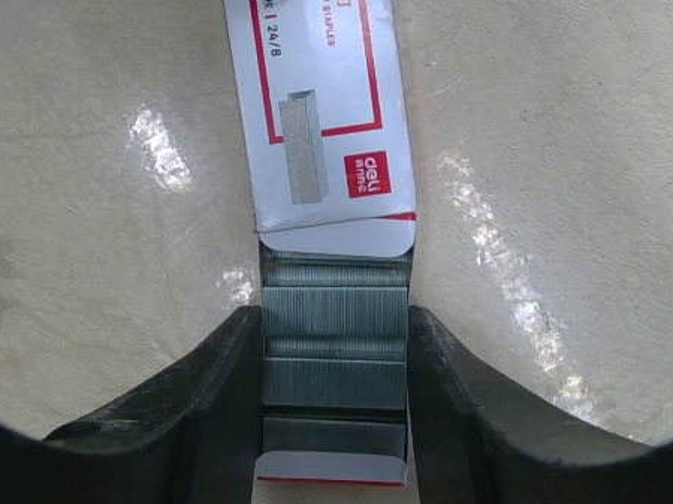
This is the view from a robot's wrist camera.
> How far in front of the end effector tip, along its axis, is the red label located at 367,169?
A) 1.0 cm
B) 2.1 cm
B
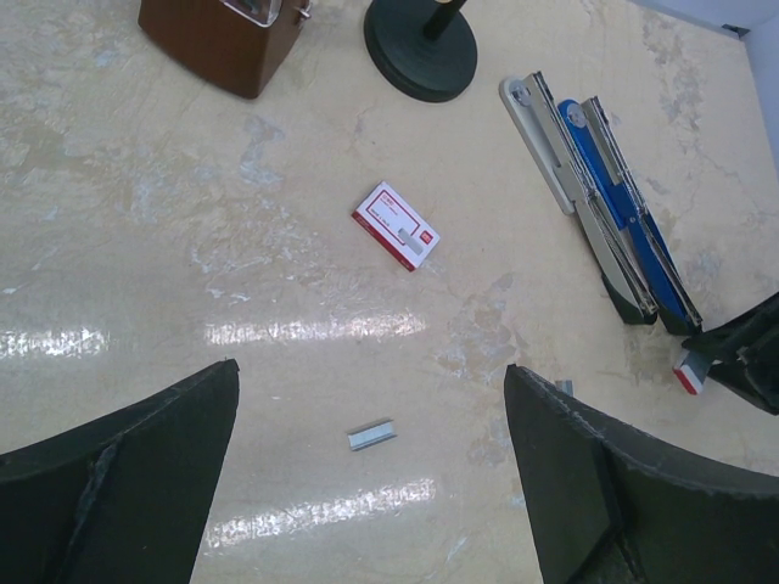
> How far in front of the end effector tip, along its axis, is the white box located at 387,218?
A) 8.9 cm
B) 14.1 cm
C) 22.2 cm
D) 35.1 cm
C
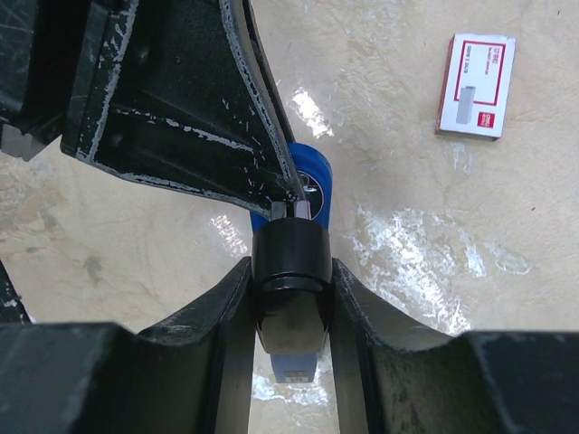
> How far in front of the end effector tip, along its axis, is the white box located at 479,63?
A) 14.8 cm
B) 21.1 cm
A
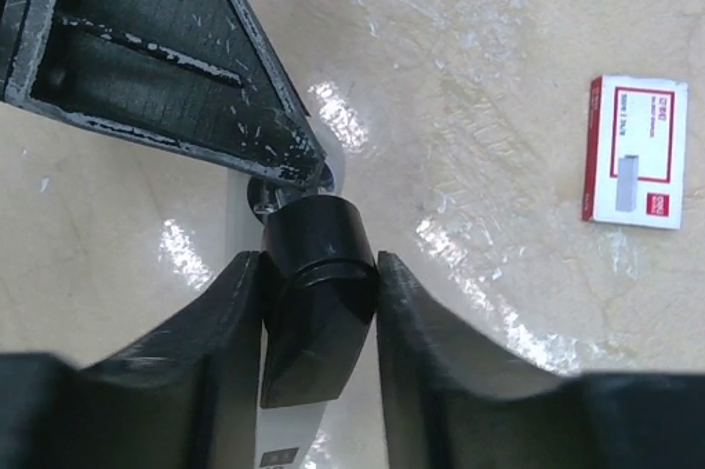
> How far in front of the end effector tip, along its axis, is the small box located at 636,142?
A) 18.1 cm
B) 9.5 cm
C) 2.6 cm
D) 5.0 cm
B
